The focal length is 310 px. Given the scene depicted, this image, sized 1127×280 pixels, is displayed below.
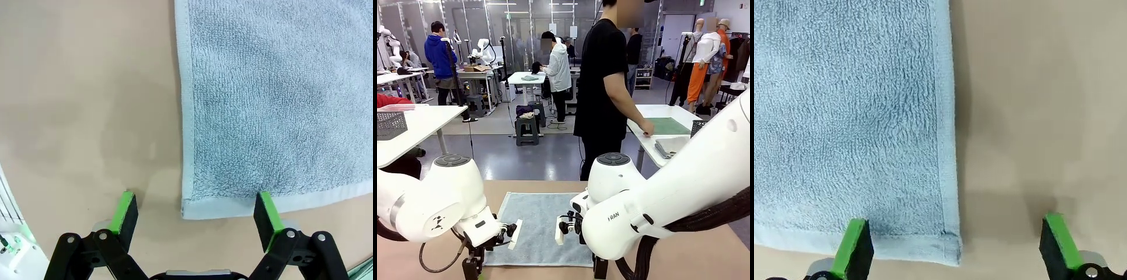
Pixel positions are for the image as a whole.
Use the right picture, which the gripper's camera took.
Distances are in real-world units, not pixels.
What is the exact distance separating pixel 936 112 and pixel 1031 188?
0.057m

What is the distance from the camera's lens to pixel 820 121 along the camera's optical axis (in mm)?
137

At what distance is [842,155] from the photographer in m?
0.141

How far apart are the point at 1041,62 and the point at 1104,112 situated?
0.037m

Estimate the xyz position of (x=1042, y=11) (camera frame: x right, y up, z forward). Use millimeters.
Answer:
(40, 51, 110)

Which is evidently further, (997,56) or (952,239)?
(952,239)

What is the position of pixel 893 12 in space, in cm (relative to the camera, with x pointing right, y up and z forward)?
(-1.9, 5.1, 11.6)

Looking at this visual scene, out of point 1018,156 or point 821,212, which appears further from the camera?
point 821,212

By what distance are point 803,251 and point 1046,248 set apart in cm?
14.2

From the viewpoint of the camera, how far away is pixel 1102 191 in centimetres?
13.5

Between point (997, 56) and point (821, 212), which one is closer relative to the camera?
point (997, 56)

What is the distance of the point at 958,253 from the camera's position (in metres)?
0.153

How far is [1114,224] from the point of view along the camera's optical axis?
0.141 m

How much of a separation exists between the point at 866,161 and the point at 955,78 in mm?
56

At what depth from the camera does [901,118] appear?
131 millimetres

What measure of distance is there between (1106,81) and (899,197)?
0.358 ft

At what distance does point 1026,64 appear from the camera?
0.118 meters

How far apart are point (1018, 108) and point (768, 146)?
126 millimetres

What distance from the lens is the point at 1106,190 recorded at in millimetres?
134

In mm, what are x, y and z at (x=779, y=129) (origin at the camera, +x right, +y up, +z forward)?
(-81, 5, 141)

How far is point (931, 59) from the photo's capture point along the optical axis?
121 millimetres
